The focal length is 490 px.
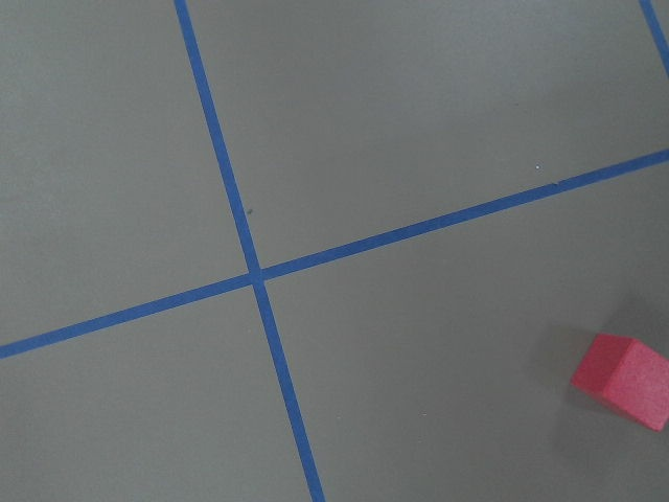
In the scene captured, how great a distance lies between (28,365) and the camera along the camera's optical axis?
39.9cm

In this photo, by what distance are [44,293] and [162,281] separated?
0.326ft

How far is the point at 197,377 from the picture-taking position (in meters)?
0.399

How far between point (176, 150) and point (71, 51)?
0.131 meters

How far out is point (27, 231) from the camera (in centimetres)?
41.0

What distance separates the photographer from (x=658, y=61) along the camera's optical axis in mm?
428

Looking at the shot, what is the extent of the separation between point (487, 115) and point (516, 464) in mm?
293

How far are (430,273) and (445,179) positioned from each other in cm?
8.2

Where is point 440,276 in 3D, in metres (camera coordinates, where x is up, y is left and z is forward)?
(-0.020, -0.089, 0.408)

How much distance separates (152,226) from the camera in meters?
0.411

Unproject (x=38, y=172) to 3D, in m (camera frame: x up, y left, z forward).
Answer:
(0.070, 0.254, 0.415)

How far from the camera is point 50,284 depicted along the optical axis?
15.98 inches

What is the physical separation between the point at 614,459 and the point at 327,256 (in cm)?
28.6

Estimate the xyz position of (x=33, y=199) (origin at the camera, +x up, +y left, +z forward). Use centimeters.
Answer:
(4.6, 25.7, 41.3)

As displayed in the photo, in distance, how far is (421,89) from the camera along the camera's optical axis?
424 mm

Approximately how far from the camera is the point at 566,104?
42.3cm

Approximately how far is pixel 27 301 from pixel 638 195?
1.722ft

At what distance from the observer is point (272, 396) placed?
0.397 metres
